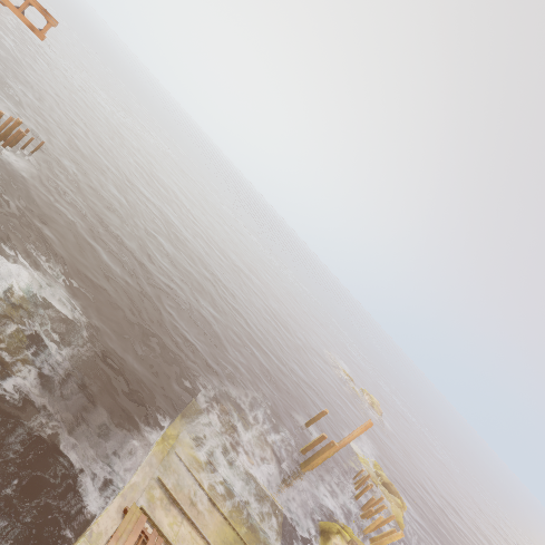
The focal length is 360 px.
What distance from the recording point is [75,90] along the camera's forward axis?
50.7 metres

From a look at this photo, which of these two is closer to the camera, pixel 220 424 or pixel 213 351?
pixel 220 424

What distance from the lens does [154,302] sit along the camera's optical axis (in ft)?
80.4

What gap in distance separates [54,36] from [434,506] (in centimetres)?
10694

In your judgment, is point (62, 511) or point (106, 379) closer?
point (62, 511)

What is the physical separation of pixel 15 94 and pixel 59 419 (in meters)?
32.1

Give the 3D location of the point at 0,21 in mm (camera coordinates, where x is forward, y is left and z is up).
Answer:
(43939, 36493, 33618)

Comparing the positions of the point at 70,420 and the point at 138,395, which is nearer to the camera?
the point at 70,420

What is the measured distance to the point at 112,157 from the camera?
41344 mm

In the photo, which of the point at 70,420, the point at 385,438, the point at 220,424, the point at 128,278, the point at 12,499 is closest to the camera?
the point at 12,499

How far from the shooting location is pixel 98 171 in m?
34.1

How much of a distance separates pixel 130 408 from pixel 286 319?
139 feet

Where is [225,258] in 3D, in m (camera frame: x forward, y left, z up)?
(52.91, 7.15, 2.28)

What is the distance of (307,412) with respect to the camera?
34151mm

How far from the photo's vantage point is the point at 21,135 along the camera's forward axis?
21.0 meters

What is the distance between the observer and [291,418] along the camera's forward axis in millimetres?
30124

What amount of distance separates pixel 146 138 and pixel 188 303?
5705 centimetres

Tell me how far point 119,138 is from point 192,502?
2058 inches

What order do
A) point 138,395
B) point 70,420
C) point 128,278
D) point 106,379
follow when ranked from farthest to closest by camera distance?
1. point 128,278
2. point 138,395
3. point 106,379
4. point 70,420

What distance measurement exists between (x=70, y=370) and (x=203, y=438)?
6935mm

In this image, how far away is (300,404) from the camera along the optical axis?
34.4 metres

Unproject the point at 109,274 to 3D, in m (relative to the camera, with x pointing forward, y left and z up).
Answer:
(22.15, 10.40, -0.10)

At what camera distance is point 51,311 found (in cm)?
1539
